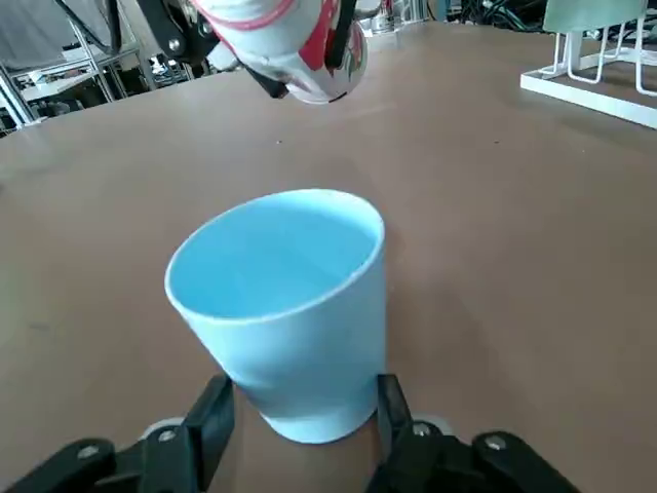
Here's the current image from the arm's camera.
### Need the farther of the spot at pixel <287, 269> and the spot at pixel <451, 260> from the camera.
The spot at pixel <451, 260> sits farther back.

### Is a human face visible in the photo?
No, none is visible.

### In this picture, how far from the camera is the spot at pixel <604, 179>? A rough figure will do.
The spot at pixel <604, 179> sits about 0.28 meters away.

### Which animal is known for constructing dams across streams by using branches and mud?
The beaver

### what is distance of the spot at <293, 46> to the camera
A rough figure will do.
Roughly 0.19 meters.

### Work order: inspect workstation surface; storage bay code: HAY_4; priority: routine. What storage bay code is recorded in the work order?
The storage bay code recorded is HAY_4.

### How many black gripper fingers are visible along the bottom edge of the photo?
Two fingers

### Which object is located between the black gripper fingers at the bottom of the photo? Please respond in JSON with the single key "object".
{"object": "light blue cup"}

